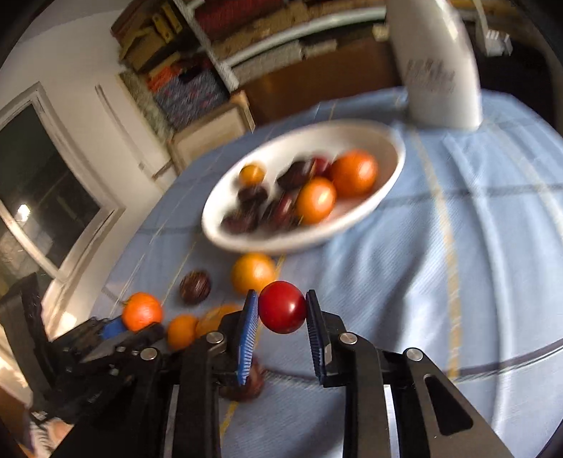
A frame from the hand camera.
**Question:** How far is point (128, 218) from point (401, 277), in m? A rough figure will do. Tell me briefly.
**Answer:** It's about 1.43 m.

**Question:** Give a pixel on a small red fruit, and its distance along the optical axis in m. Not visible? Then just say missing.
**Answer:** (283, 307), 0.11 m

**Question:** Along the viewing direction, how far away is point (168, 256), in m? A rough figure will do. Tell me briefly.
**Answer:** Roughly 0.32 m.

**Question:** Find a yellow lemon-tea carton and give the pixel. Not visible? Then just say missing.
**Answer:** missing

